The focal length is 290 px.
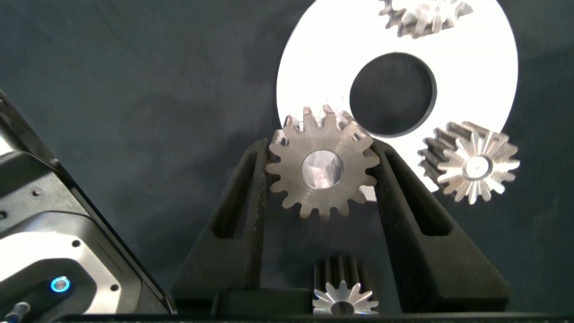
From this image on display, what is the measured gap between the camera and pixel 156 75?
18.2 centimetres

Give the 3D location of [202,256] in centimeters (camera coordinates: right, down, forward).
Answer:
(-2.2, 2.3, 7.1)

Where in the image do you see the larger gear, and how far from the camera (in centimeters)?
(421, 16), 13.5 centimeters

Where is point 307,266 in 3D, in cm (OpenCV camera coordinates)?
(1.2, 8.0, 22.1)

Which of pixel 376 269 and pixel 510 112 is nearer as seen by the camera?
pixel 510 112

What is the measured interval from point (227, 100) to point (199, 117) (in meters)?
0.023

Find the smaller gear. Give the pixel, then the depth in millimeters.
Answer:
(320, 174), 114 millimeters

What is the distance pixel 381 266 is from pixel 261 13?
18.9cm

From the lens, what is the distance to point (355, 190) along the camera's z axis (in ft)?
0.357

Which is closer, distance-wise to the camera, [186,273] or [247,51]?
[186,273]

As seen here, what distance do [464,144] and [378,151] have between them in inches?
2.76

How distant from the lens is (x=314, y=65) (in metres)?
0.166

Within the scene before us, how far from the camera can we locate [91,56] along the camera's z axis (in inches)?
7.14

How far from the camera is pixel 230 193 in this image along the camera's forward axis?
0.090m

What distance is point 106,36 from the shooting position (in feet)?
0.580

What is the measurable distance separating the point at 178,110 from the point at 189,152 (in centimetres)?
2.9

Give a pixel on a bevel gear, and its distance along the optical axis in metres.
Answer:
[471,163], 0.151 metres

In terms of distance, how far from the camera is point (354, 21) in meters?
0.156

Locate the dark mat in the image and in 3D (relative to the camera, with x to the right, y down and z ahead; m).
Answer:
(134, 81), at (-0.099, -0.051, 0.184)

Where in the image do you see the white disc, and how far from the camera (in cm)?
(309,63), 16.6 cm

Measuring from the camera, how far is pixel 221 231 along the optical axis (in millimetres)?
81
